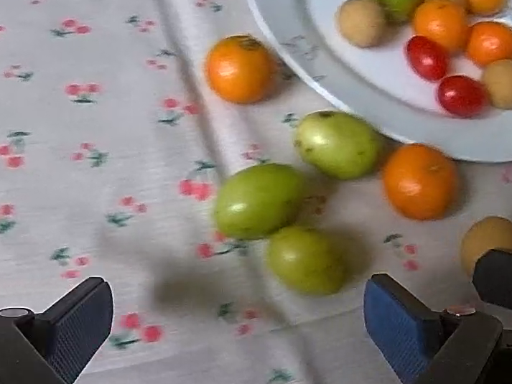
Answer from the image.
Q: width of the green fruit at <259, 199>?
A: 31 millimetres
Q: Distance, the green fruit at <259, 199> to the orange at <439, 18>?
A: 157 millimetres
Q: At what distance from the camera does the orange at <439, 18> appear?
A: 269 millimetres
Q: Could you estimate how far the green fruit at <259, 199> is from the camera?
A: 188 millimetres
